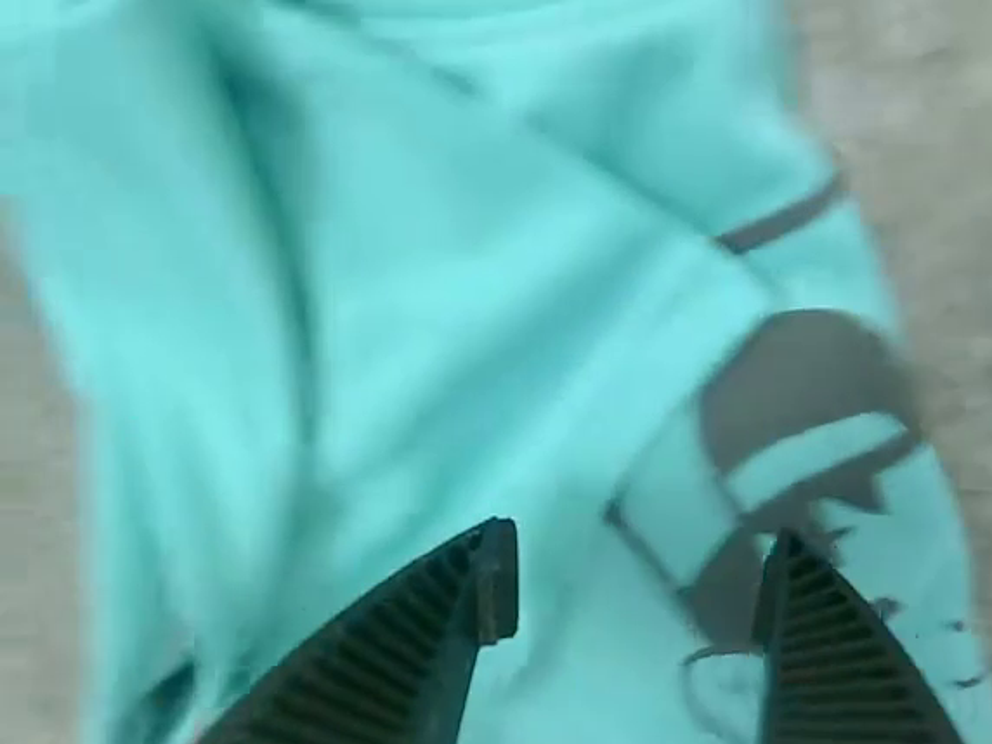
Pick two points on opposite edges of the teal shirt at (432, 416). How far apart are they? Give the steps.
Actual size: about 14.6 cm
Edges: (84, 416), (913, 416)
Size in the image = 913 - 84 = 829 px
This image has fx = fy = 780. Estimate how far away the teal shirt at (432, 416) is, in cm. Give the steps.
Distance from the camera = focal length * actual size / size in the image = 780 * 14.6 / 829 = 13.7 cm
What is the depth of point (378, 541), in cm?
14.3
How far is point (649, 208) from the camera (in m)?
0.12
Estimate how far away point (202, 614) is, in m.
0.14
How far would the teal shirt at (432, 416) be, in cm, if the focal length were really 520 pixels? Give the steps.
Distance from the camera = focal length * actual size / size in the image = 520 * 14.6 / 829 = 9.2 cm
